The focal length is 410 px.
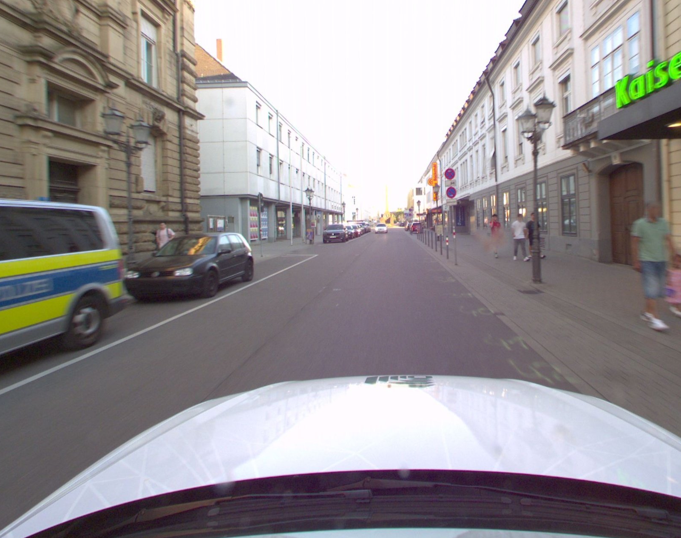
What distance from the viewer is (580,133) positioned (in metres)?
12.1

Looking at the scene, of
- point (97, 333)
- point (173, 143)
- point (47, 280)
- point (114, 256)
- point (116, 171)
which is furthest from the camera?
point (173, 143)

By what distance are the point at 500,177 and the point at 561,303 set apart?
19884 millimetres

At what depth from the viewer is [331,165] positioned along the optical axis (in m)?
68.8

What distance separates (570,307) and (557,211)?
11178 millimetres

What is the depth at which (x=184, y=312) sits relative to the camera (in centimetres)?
823

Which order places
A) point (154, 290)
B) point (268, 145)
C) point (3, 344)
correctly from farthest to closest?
point (268, 145)
point (154, 290)
point (3, 344)

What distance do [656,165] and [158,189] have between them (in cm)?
1957

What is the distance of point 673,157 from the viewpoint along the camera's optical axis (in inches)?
354

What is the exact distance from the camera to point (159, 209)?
65.5 ft

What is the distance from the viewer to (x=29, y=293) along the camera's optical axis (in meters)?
5.16

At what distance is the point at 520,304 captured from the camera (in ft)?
24.4

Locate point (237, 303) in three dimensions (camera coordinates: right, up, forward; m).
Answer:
(-1.99, -0.64, 8.84)

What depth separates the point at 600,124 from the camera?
867 centimetres

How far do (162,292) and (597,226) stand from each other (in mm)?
13266

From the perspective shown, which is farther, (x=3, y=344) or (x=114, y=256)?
(x=114, y=256)

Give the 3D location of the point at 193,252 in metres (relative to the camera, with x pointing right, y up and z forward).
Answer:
(-3.56, 0.48, 10.93)

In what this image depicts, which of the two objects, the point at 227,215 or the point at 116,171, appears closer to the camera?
the point at 116,171

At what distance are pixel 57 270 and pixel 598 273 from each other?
38.4 feet

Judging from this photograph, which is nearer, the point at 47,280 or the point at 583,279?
the point at 47,280

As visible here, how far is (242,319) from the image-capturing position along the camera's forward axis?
23.7ft

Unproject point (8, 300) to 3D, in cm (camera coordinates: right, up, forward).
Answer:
(-341, -28, 489)

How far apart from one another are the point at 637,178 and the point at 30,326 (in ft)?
46.7
